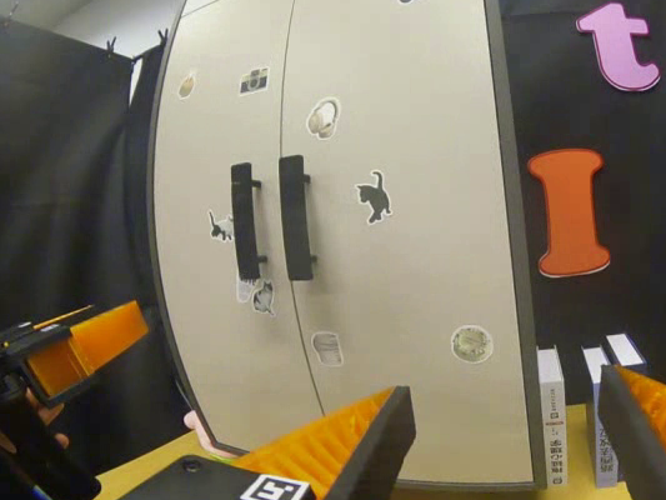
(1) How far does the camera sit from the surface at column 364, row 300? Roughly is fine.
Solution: Somewhere near 0.40 metres.
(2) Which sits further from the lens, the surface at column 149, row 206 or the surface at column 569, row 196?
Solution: The surface at column 569, row 196, I'd say.
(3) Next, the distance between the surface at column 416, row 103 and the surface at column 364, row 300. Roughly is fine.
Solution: About 0.23 metres.
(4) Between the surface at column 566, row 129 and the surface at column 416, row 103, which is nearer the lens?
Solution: I'd say the surface at column 416, row 103.
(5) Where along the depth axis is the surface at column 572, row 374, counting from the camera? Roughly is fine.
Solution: Roughly 0.79 metres.
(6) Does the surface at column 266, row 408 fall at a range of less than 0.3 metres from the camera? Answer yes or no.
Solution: No.
